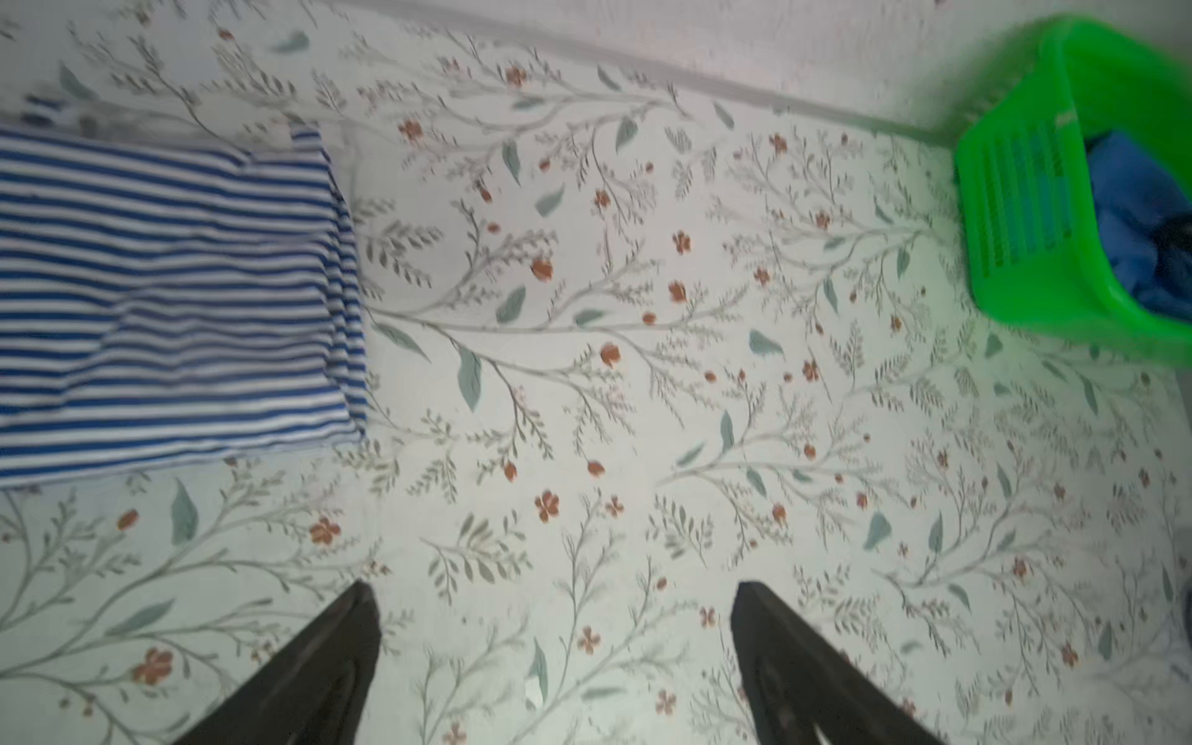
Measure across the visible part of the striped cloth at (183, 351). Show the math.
Actual span ≈ 16.1 cm
Endpoints: (183, 149), (183, 461)
Span in pixels = 461 − 149 = 312 px
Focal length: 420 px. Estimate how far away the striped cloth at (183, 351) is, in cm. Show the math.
Depth = focal length × actual span / span in pixels = 420 × 16.1 / 312 = 21.7 cm
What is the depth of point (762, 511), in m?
0.302
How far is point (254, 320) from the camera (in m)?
0.227
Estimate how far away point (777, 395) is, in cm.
32.5
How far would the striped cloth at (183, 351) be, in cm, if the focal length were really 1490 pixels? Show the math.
Depth = focal length × actual span / span in pixels = 1490 × 16.1 / 312 = 76.9 cm
